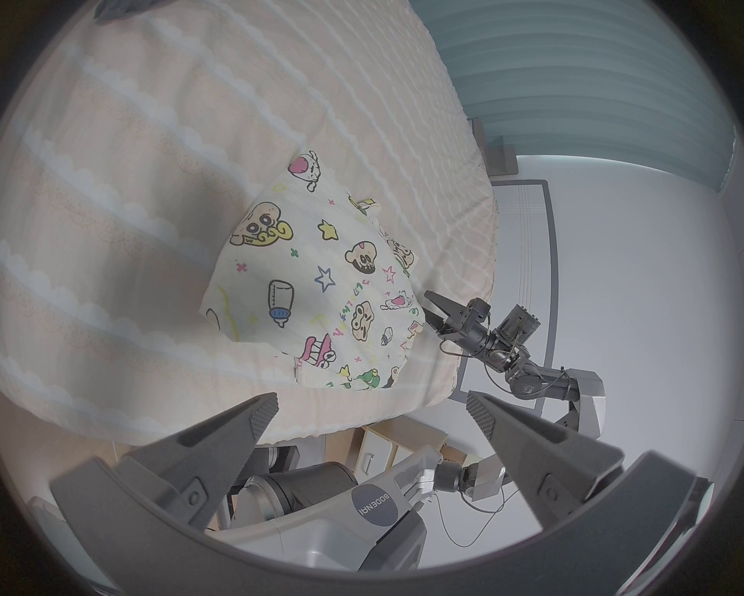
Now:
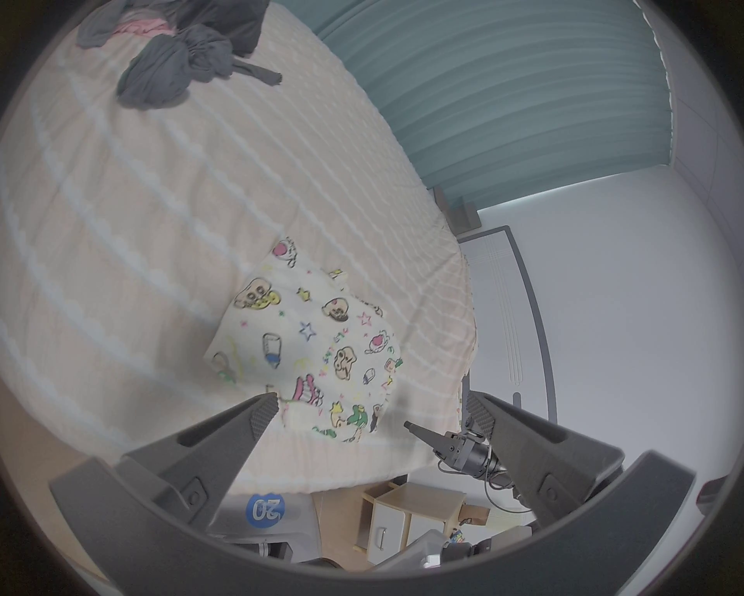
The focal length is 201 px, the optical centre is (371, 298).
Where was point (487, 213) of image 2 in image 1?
[526, 161]
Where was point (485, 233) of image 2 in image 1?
[520, 182]
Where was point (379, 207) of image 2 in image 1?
[419, 128]
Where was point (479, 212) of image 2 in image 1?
[518, 158]
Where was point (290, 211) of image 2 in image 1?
[314, 118]
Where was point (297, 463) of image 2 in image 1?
[309, 415]
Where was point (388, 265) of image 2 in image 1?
[422, 198]
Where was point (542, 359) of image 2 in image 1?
[549, 328]
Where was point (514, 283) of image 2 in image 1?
[540, 243]
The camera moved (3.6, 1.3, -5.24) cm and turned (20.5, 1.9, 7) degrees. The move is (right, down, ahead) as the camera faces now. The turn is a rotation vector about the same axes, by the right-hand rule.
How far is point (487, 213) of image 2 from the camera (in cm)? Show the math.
Match in image 1: (526, 161)
Lens distortion: too large to triangulate
Depth by eye ≈ 151.8 cm
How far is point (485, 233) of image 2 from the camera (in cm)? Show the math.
Match in image 1: (520, 182)
Lens distortion: too large to triangulate
Depth by eye ≈ 141.9 cm
